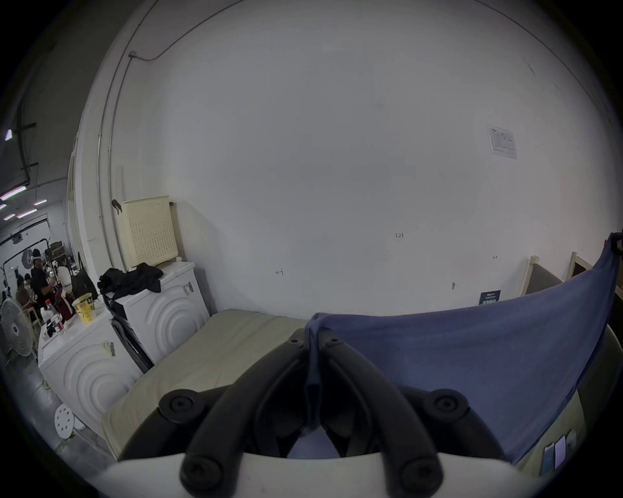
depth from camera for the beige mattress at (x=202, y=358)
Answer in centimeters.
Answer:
69.0 cm
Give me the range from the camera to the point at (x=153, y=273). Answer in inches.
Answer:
31.1 in
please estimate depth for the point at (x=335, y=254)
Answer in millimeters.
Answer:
924 mm
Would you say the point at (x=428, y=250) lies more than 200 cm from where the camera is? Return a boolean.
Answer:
false
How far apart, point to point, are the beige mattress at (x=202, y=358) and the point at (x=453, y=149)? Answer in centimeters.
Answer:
155.9 cm
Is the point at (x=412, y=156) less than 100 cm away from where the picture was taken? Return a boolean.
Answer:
true
